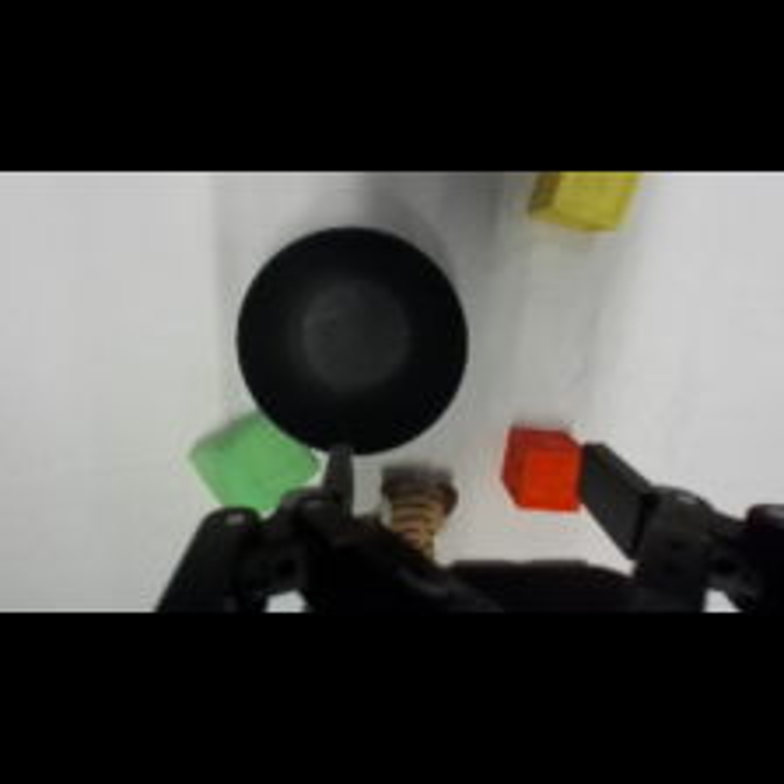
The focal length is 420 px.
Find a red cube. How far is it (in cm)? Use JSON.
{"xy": [540, 467], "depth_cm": 36.5}
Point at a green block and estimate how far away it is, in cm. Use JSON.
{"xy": [250, 463], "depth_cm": 37.5}
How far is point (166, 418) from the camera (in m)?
0.403
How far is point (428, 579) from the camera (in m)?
0.075
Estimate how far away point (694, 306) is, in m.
0.377
